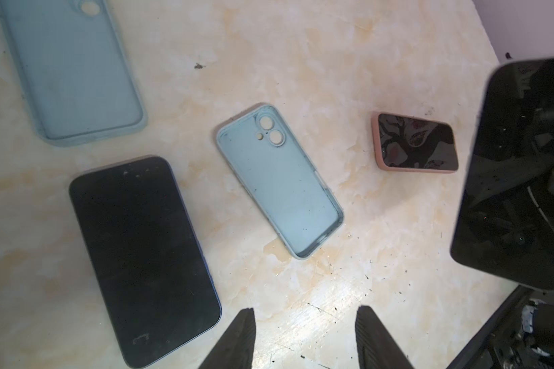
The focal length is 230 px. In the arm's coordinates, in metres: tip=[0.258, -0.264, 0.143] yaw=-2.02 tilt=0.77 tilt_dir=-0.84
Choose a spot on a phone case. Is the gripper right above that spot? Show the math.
Phone case: at (274, 170)
Going straight down, the gripper lands at: (253, 282)
Error right in the image ≈ 0.017 m
Error up in the image ≈ 0.106 m
Image right, in the arm's axes = (cos(yaw), sin(yaw)) = (cos(-2.02), sin(-2.02)) = (-0.434, -0.901)
Image up, in the arm's axes = (-sin(yaw), cos(yaw)) = (0.901, -0.434)
Move = error right * image right + error up * image up = 0.017 * (-0.434, -0.901) + 0.106 * (0.901, -0.434) = (0.088, -0.061) m
Goal = tip + move = (0.258, -0.264) + (0.088, -0.061) = (0.346, -0.325) m
Distance to move = sqrt(0.088^2 + (-0.061)^2) = 0.107 m
Lined up (within 0.02 m)? 0.107 >= 0.02, so no
